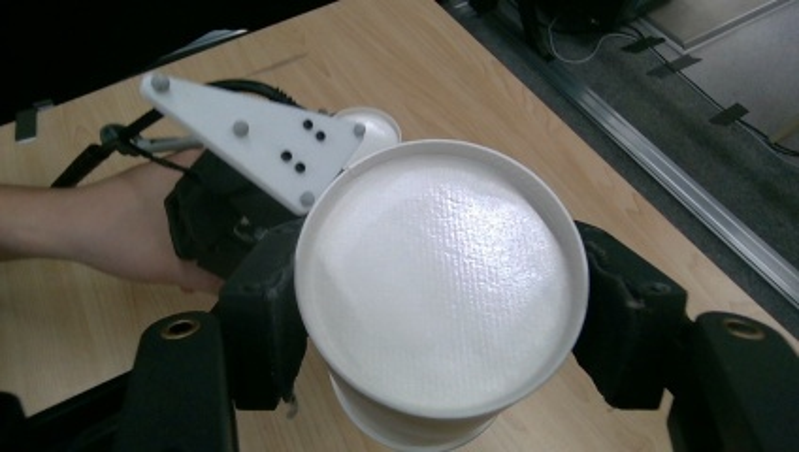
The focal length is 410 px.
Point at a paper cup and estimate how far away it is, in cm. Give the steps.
Location: (441, 277)
Endpoints: (349, 168), (522, 399)
Apparent size = sqrt((522 - 349)^2 + (399 - 168)^2) = 289 px
True size: about 5.4 cm
Distance from the camera = focal length * true size / apparent size = 410 * 5.4 / 289 = 7.7 cm
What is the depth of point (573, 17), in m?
1.618
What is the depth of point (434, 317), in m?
0.075
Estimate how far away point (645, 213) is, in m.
0.418
